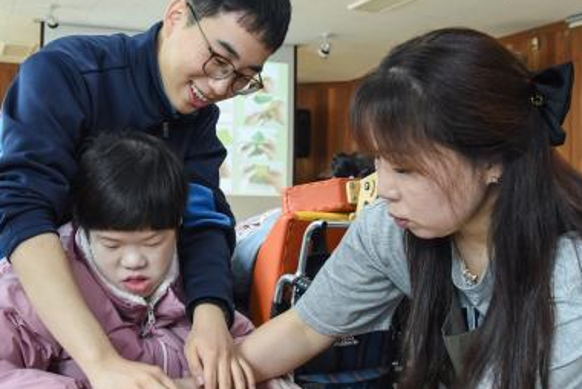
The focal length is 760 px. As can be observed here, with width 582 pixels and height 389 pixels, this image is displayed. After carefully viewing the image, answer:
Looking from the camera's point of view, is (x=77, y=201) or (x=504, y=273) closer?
(x=504, y=273)

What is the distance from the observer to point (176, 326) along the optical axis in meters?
1.30

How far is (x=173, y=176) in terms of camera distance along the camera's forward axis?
122 centimetres

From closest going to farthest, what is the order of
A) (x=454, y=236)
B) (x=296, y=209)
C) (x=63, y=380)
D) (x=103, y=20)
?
(x=63, y=380) < (x=454, y=236) < (x=296, y=209) < (x=103, y=20)

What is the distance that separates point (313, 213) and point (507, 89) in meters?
1.31

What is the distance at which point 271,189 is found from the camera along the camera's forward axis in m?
7.91

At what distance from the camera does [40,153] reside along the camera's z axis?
1.14 metres

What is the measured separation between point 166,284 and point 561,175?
0.63m

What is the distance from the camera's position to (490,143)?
1009 mm

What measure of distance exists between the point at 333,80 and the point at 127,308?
9.56 m

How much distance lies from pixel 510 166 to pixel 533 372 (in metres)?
0.27

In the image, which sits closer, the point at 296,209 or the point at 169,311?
the point at 169,311

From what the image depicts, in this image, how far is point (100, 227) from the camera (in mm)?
1192

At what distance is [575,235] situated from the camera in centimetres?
102

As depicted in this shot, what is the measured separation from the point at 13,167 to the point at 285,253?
1191mm

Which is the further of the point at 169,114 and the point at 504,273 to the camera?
the point at 169,114

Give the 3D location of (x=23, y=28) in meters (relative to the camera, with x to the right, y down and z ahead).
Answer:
(-2.62, -1.63, 7.25)

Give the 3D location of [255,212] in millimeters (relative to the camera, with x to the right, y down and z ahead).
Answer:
(-386, 185, 8057)

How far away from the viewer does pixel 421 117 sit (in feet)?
3.23

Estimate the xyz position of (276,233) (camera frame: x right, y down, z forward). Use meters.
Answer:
(-0.04, 0.12, 2.27)

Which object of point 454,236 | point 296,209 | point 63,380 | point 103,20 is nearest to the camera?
point 63,380

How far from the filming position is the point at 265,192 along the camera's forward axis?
7.89m

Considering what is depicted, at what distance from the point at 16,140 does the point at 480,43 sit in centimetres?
69
